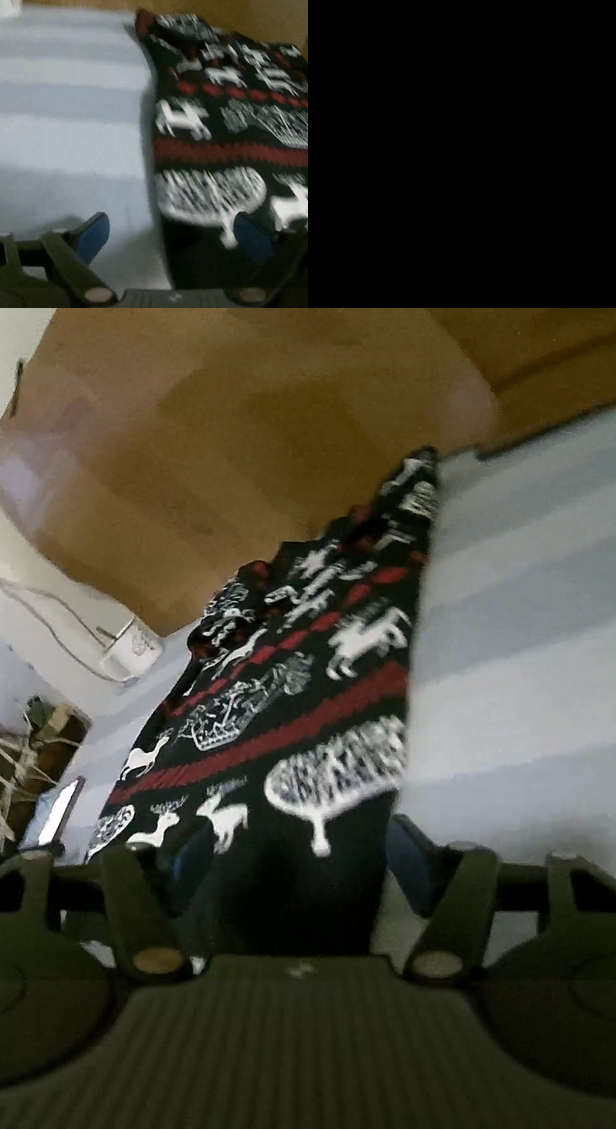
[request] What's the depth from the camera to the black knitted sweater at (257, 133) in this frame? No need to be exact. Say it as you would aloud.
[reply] twenty-seven centimetres
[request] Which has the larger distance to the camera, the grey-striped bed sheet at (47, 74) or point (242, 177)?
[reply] the grey-striped bed sheet at (47, 74)
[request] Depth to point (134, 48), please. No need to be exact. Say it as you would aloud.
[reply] thirty-eight centimetres
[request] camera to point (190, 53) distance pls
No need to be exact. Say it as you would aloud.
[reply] thirty-five centimetres
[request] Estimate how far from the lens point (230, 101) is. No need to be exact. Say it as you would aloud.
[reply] thirty centimetres
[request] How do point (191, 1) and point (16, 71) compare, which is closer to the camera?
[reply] point (16, 71)
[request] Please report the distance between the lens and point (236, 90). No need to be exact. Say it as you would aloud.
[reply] thirty-three centimetres
